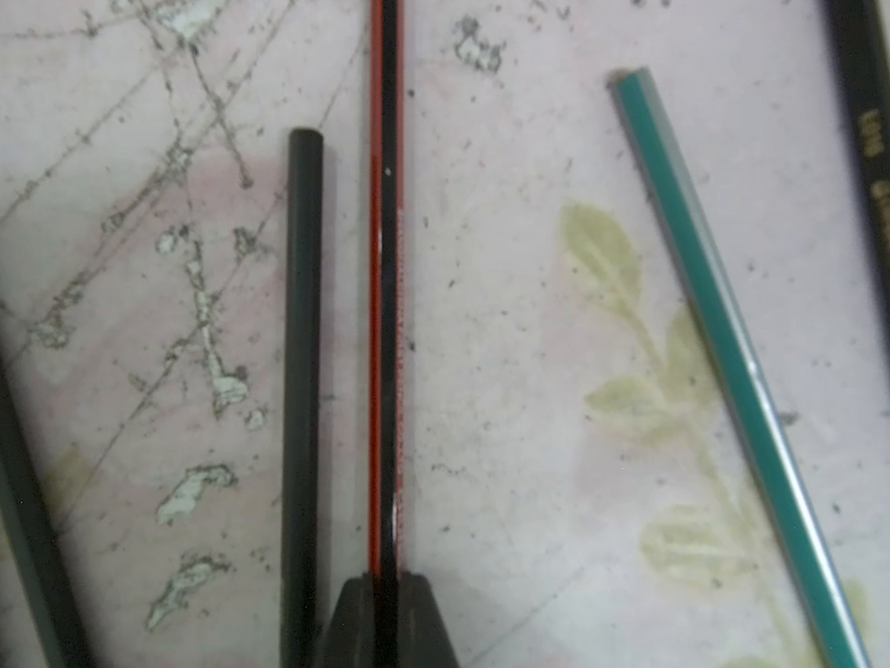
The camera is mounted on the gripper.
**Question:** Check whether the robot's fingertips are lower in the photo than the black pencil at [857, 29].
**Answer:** yes

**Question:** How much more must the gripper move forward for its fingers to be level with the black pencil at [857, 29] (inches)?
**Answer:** 2.3

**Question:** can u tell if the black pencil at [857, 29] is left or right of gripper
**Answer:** right

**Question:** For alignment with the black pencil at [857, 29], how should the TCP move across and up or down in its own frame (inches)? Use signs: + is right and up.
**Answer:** (4.1, 4.0)

